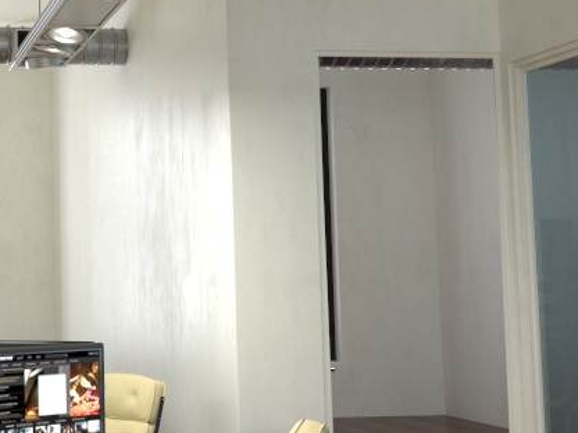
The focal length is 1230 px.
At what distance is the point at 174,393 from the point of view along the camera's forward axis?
9020 mm

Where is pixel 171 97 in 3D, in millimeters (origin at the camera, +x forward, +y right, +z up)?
(9022, -843, 864)

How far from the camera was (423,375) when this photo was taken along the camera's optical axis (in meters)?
15.6

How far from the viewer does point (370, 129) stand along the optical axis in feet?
51.0

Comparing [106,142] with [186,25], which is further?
[106,142]

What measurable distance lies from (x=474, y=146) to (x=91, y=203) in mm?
4922

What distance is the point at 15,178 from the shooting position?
14.1 metres

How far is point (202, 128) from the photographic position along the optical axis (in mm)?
8272

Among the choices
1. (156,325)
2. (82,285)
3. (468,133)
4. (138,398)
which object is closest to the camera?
(138,398)

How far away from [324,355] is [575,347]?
141 centimetres

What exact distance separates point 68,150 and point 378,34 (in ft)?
19.4

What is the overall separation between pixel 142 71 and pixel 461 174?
20.1ft

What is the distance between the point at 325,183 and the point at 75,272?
3.89 metres

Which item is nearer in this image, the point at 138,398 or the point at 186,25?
the point at 138,398

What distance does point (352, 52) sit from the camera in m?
8.00

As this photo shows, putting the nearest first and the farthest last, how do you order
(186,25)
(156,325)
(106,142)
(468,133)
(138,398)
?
(138,398)
(186,25)
(156,325)
(106,142)
(468,133)

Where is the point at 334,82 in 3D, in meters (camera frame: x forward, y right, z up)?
(15.44, 0.52, 1.63)

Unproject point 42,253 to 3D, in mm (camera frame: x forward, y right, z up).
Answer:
(14113, -2817, -441)

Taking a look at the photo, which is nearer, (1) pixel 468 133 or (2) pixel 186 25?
(2) pixel 186 25

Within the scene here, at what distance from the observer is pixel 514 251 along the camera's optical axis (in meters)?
8.21

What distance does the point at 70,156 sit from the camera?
43.0ft

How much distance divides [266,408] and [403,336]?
26.3ft

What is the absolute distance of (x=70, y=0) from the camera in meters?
5.58
